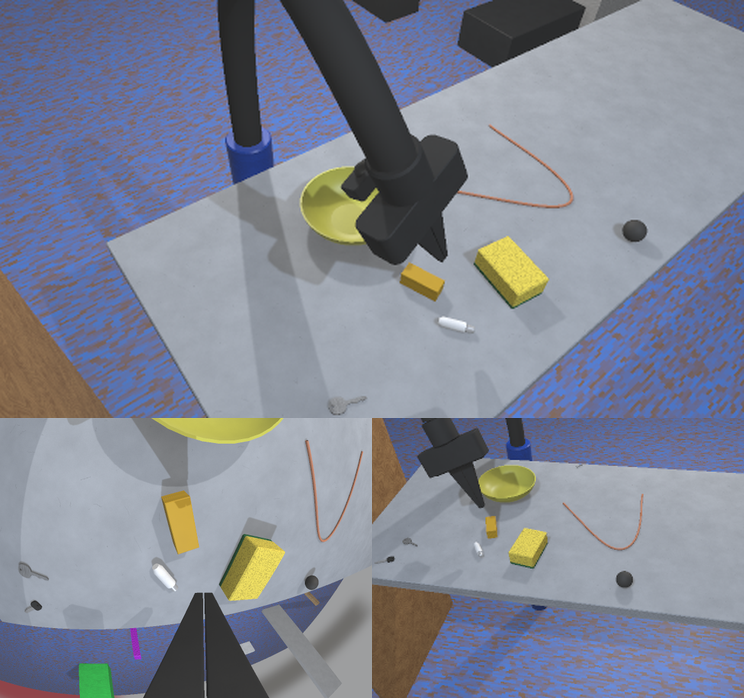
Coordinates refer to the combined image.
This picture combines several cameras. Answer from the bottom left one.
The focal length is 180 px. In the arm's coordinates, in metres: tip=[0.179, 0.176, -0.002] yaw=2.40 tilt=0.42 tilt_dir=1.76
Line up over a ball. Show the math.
Ball: pixel (311, 582)
Where the gripper would land: (180, 548)
Error right in the image ≈ 0.327 m
Error up in the image ≈ -0.187 m
Image right, in the arm's axes = (cos(yaw), sin(yaw)) = (cos(2.40), sin(2.40)) = (-0.737, 0.675)
Image up, in the arm's axes = (-sin(yaw), cos(yaw)) = (-0.675, -0.737)
Move = error right * image right + error up * image up = 0.327 * (-0.737, 0.675) + (-0.187) * (-0.675, -0.737) = (-0.115, 0.359) m
Goal = tip + move = (0.179, 0.176) + (-0.115, 0.359) = (0.064, 0.535) m
Distance to move = sqrt((-0.115)^2 + 0.359^2) = 0.377 m
Already lined up (within 0.02 m)? 0.377 >= 0.02, so no
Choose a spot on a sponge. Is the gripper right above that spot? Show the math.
Sponge: pixel (251, 568)
Where the gripper would land: (180, 548)
Error right in the image ≈ 0.095 m
Error up in the image ≈ -0.047 m
Image right, in the arm's axes = (cos(yaw), sin(yaw)) = (cos(2.40), sin(2.40)) = (-0.737, 0.675)
Image up, in the arm's axes = (-sin(yaw), cos(yaw)) = (-0.675, -0.737)
Move = error right * image right + error up * image up = 0.095 * (-0.737, 0.675) + (-0.047) * (-0.675, -0.737) = (-0.038, 0.099) m
Goal = tip + move = (0.179, 0.176) + (-0.038, 0.099) = (0.141, 0.275) m
Distance to move = sqrt((-0.038)^2 + 0.099^2) = 0.106 m
Lined up (within 0.02 m)? 0.106 >= 0.02, so no
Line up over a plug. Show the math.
Plug: pixel (164, 576)
Where the gripper would land: (180, 548)
Error right in the image ≈ -0.023 m
Error up in the image ≈ -0.047 m
Image right, in the arm's axes = (cos(yaw), sin(yaw)) = (cos(2.40), sin(2.40)) = (-0.737, 0.675)
Image up, in the arm's axes = (-sin(yaw), cos(yaw)) = (-0.675, -0.737)
Move = error right * image right + error up * image up = -0.023 * (-0.737, 0.675) + (-0.047) * (-0.675, -0.737) = (0.049, 0.019) m
Goal = tip + move = (0.179, 0.176) + (0.049, 0.019) = (0.228, 0.195) m
Distance to move = sqrt(0.049^2 + 0.019^2) = 0.053 m
Already lined up (within 0.02 m)? 0.053 >= 0.02, so no
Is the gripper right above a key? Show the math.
Key: pixel (28, 571)
Where the gripper would land: (180, 548)
Error right in the image ≈ -0.222 m
Error up in the image ≈ -0.002 m
Image right, in the arm's axes = (cos(yaw), sin(yaw)) = (cos(2.40), sin(2.40)) = (-0.737, 0.675)
Image up, in the arm's axes = (-sin(yaw), cos(yaw)) = (-0.675, -0.737)
Move = error right * image right + error up * image up = -0.222 * (-0.737, 0.675) + (-0.002) * (-0.675, -0.737) = (0.165, -0.148) m
Goal = tip + move = (0.179, 0.176) + (0.165, -0.148) = (0.344, 0.028) m
Distance to move = sqrt(0.165^2 + (-0.148)^2) = 0.222 m
Lined up (within 0.02 m)? 0.222 >= 0.02, so no
